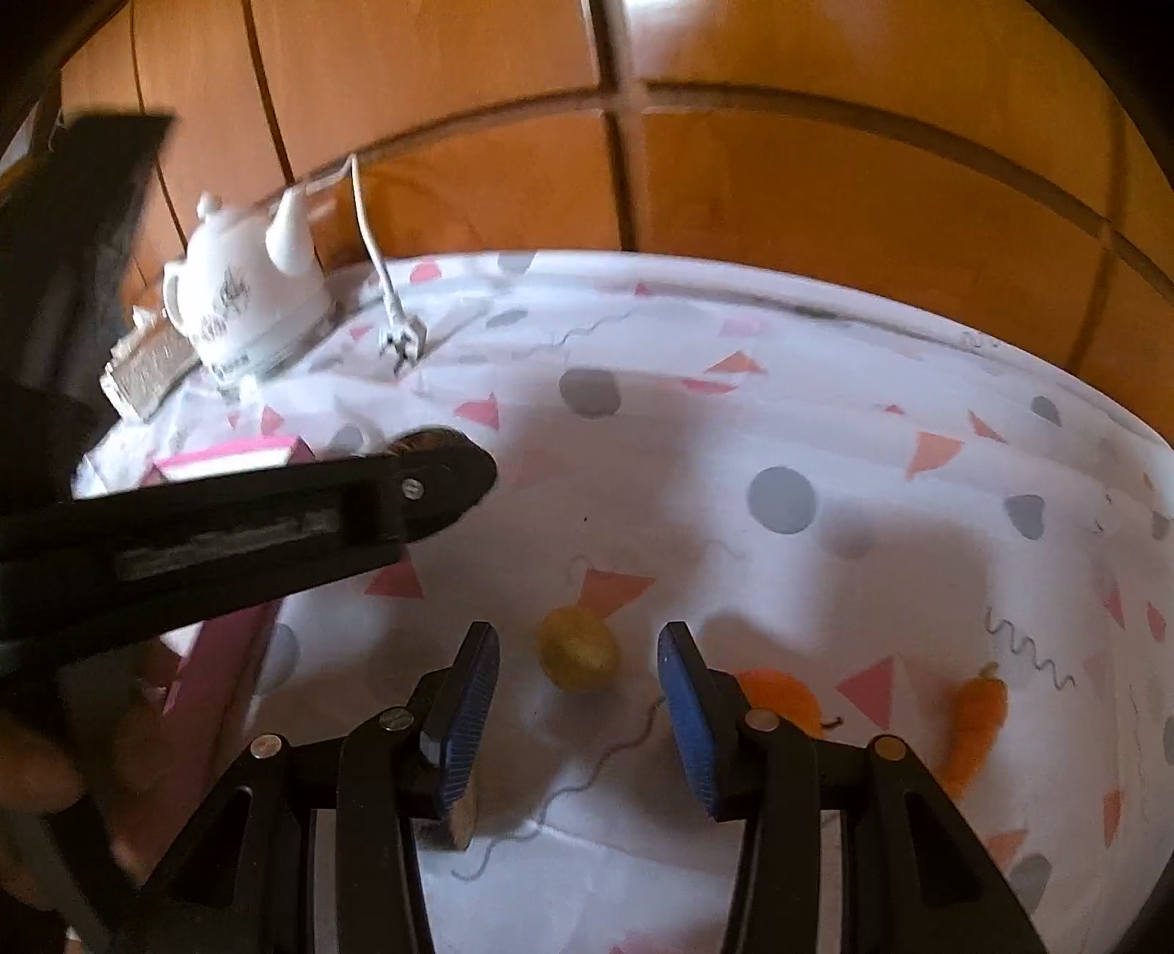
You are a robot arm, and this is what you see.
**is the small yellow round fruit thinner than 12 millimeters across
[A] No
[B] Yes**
A

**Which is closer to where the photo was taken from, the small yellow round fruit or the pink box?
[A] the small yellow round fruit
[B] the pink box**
A

